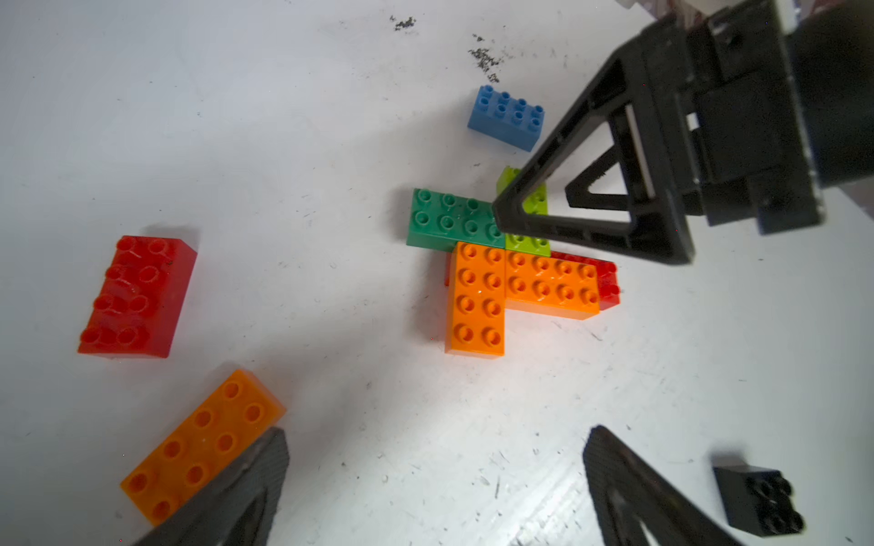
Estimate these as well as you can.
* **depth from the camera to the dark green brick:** 20cm
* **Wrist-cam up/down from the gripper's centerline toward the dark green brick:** up
